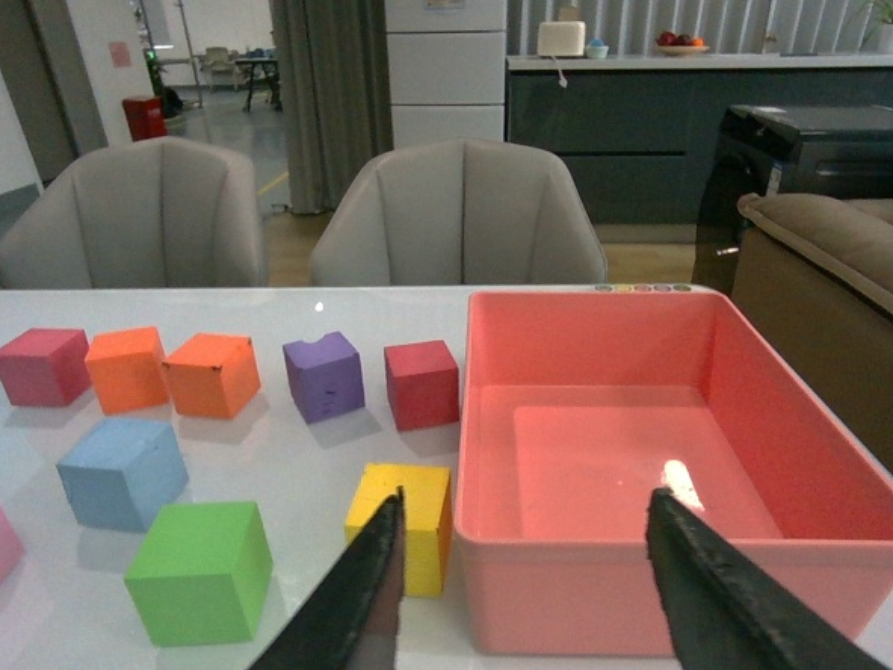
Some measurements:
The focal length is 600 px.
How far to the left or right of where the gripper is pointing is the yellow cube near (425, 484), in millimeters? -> Looks like 26mm to the left.
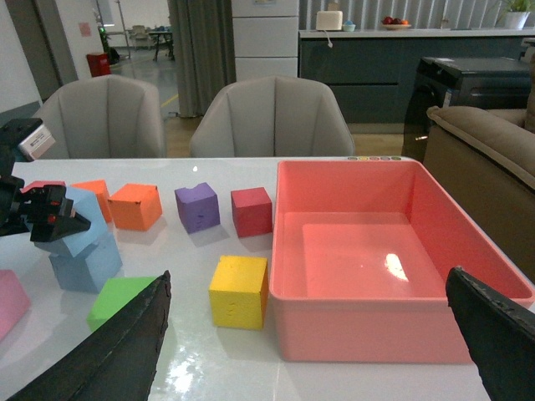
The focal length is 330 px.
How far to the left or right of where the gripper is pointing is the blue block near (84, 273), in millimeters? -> Looks like 251mm to the left.
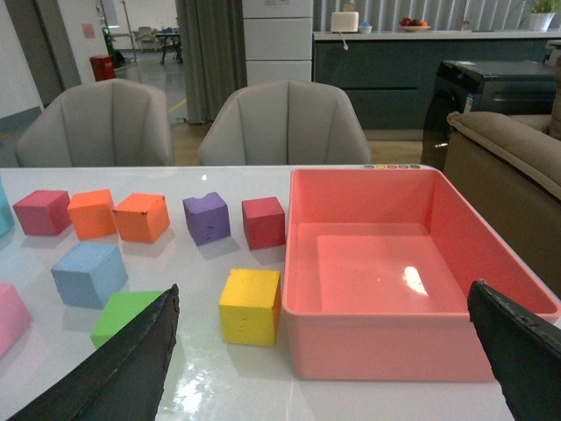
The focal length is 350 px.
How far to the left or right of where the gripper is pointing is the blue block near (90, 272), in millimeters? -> Looks like 242mm to the left.
